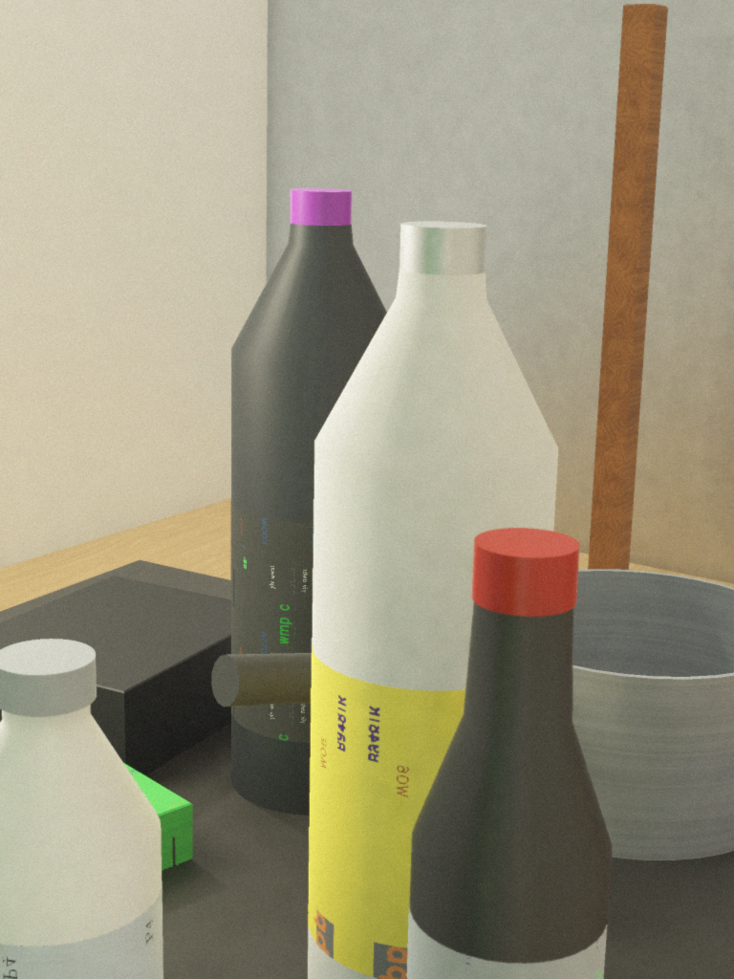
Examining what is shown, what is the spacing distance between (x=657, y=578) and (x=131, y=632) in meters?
0.304

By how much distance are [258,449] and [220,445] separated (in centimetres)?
410.3

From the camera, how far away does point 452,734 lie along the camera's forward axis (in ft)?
1.681

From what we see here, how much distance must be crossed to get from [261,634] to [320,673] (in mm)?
203

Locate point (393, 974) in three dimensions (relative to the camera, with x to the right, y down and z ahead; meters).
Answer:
(0.010, 0.178, 0.537)

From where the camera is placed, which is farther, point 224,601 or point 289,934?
point 224,601

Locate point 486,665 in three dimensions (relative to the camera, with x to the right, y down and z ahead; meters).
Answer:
(0.034, 0.050, 0.415)

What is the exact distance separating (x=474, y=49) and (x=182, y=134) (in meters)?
0.906

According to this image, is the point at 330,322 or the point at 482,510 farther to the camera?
the point at 330,322

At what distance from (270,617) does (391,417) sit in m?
0.253

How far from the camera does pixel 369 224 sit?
14.992ft

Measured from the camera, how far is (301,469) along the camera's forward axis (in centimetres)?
70.4

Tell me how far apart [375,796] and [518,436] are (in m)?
0.138

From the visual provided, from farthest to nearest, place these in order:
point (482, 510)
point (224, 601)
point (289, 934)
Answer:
point (224, 601), point (289, 934), point (482, 510)

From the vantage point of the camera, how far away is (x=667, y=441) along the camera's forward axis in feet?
13.555

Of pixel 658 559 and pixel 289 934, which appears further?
pixel 658 559

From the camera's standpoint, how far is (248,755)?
2.484ft

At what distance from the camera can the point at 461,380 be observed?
49.7cm

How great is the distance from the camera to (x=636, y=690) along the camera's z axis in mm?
689

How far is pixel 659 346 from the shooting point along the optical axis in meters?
4.090

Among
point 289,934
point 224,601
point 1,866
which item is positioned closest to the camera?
point 1,866

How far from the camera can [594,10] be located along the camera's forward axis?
4.010 meters

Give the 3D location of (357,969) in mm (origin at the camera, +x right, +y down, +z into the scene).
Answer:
(-3, 178, 543)
